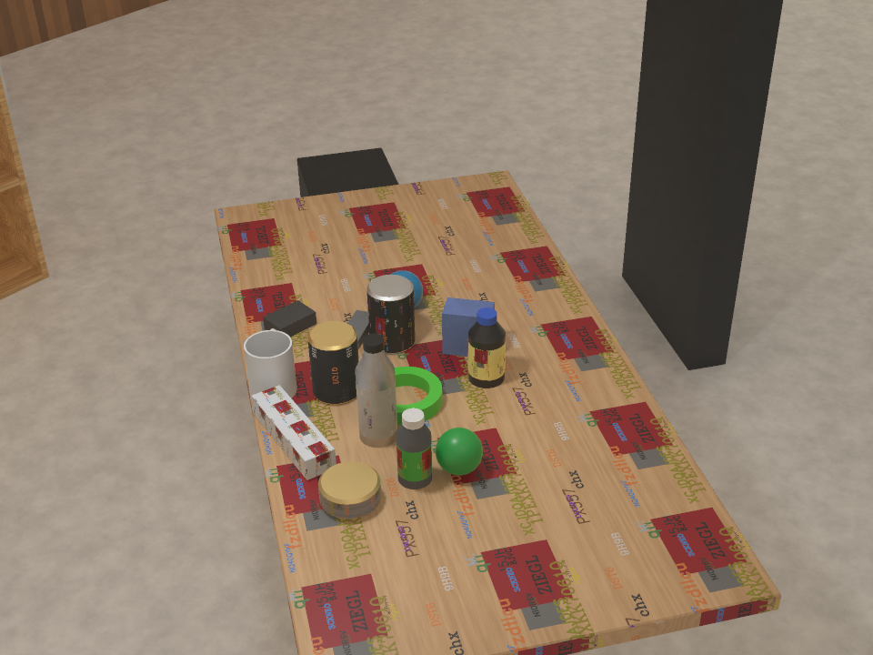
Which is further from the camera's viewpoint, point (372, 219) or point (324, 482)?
point (372, 219)

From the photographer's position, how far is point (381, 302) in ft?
6.005

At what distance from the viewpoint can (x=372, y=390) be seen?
1643 mm

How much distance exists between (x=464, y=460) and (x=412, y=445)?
0.080 m

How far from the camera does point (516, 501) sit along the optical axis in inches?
63.29

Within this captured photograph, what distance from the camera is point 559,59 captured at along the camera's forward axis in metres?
4.740

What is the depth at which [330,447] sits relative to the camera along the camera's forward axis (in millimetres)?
1650

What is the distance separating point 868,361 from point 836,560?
754 millimetres

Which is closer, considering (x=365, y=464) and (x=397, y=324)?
(x=365, y=464)

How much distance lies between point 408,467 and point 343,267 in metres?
0.598

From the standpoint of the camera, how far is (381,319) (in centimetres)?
185.0

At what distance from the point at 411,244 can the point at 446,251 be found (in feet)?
0.233

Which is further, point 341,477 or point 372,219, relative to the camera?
point 372,219

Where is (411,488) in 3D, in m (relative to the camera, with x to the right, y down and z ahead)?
(-0.035, 0.225, 1.630)

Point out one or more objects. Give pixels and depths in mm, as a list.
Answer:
- box (291, 318): 1931 mm
- bottle (414, 450): 1590 mm

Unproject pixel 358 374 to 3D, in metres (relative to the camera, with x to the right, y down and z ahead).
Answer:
(-0.109, 0.066, 1.643)

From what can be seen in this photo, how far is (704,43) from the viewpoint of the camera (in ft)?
8.722

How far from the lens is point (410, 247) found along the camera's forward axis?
2159 mm
